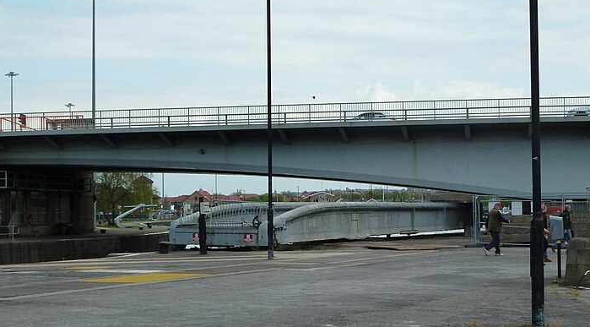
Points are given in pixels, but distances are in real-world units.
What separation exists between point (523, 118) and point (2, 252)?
25.5 m

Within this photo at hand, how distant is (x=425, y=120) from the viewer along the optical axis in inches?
1520

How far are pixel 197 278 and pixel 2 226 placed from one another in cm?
3227

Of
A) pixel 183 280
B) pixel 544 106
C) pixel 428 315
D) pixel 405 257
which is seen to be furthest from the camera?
pixel 544 106

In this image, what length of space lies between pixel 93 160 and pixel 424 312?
35.8 meters

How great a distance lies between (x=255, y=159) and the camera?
42.2m

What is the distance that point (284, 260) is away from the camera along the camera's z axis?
24856 mm

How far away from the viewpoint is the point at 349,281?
16.8 m

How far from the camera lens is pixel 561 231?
20.3 m

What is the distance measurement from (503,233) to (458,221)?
88.6 ft

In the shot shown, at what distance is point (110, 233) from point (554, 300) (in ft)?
169

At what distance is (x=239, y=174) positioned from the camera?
4805cm

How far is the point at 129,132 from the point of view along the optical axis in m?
42.5

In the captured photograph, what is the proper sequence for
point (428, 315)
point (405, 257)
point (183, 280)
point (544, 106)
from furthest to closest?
point (544, 106) → point (405, 257) → point (183, 280) → point (428, 315)

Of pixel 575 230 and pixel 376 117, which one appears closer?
pixel 575 230

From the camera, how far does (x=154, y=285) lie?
1626 centimetres

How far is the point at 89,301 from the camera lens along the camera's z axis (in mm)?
13213

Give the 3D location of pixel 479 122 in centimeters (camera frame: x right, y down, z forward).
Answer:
(844, -186, 3773)

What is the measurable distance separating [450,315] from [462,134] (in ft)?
94.5

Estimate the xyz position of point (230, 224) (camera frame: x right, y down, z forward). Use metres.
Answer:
(-2.97, 2.82, 38.17)

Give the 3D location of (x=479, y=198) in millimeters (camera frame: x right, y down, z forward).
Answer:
(7659, 1476, 34228)

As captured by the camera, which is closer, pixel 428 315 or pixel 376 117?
pixel 428 315

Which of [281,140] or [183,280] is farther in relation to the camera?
[281,140]
